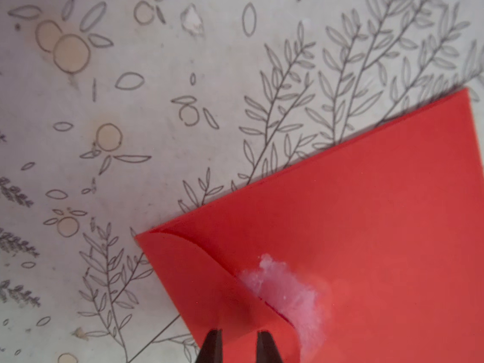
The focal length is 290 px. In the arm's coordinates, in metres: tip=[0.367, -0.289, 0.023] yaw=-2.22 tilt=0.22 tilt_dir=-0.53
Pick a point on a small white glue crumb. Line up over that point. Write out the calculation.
Small white glue crumb: pixel (271, 282)
Going straight down, the gripper lands at: (246, 332)
Error right in the picture ≈ 0.009 m
Error up in the picture ≈ 0.018 m
Picture right, in the arm's axes = (cos(yaw), sin(yaw)) = (cos(-2.22), sin(-2.22)) = (-0.605, -0.797)
Picture up, in the arm's axes = (-sin(yaw), cos(yaw)) = (0.797, -0.605)
Move = error right × picture right + error up × picture up = 0.009 × (-0.605, -0.797) + 0.018 × (0.797, -0.605) = (0.009, -0.018) m
New position = tip + move = (0.367, -0.289) + (0.009, -0.018) = (0.376, -0.307) m
Length of the move = √(0.009² + (-0.018)²) = 0.02012 m
Already lined up (within 0.02 m)? 0.02012 ≥ 0.02, so no
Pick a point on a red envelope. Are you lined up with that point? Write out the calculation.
Red envelope: pixel (371, 223)
Going straight down, the gripper lands at: (246, 332)
Error right in the picture ≈ 0.039 m
Error up in the picture ≈ 0.038 m
Picture right, in the arm's axes = (cos(yaw), sin(yaw)) = (cos(-2.22), sin(-2.22)) = (-0.605, -0.797)
Picture up, in the arm's axes = (-sin(yaw), cos(yaw)) = (0.797, -0.605)
Move = error right × picture right + error up × picture up = 0.039 × (-0.605, -0.797) + 0.038 × (0.797, -0.605) = (0.007, -0.054) m
New position = tip + move = (0.367, -0.289) + (0.007, -0.054) = (0.374, -0.343) m
Length of the move = √(0.007² + (-0.054)²) = 0.054 m
Lined up (within 0.02 m)? 0.054 ≥ 0.02, so no
